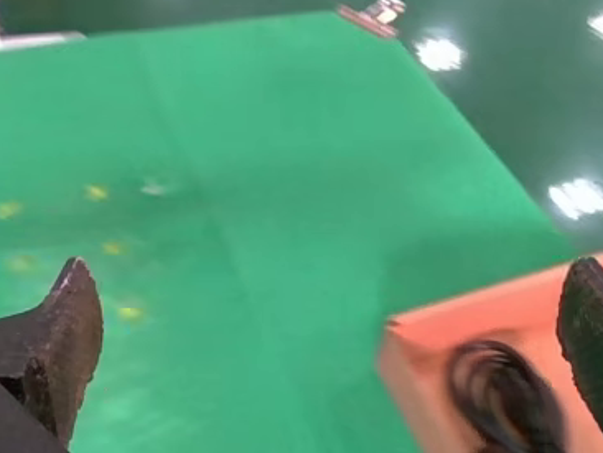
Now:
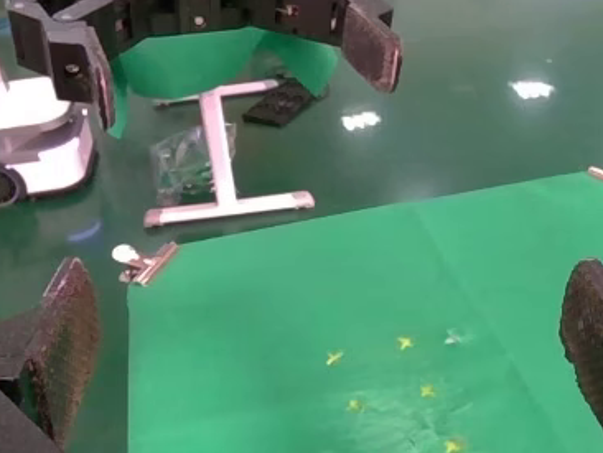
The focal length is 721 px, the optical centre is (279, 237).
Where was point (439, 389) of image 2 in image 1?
[124, 246]
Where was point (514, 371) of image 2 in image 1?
[216, 227]
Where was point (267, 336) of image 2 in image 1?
out of view
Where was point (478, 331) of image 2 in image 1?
[184, 182]
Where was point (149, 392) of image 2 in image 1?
out of view
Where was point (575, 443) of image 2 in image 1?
[266, 306]
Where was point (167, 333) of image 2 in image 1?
out of view
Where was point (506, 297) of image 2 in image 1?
[225, 145]
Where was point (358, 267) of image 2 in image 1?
[59, 105]
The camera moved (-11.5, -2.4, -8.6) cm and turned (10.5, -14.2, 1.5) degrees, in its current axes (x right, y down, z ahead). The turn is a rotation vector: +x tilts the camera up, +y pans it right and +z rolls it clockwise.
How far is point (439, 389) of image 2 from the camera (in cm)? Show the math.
In image 1: (124, 246)
Lens distortion: small
With the camera's turn undone = (124, 246) rotated by (-10.5, 14.2, -1.5) degrees = (306, 381)
Shift in x = 306 - 439 = -133 px
Pixels from centre = 306 - 279 = 27 px
Depth = (focal length * move right - pixels from centre * move ahead) / shift = (721 * (-11.5) - 27 * (-8.6)) / (-133) = (-8291.5 - (-232.2)) / (-133) = -8059.3 / (-133) = 60.6 cm
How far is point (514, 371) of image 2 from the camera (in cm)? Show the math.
In image 1: (216, 227)
Lens distortion: small
With the camera's turn undone = (216, 227) rotated by (-10.5, 14.2, -1.5) degrees = (398, 361)
Shift in x = 398 - 514 = -116 px
Pixels from centre = 398 - 279 = 119 px
Depth = (focal length * move right - pixels from centre * move ahead) / shift = (721 * (-11.5) - 119 * (-8.6)) / (-116) = (-8291.5 - (-1023.4)) / (-116) = -7268.1 / (-116) = 62.7 cm
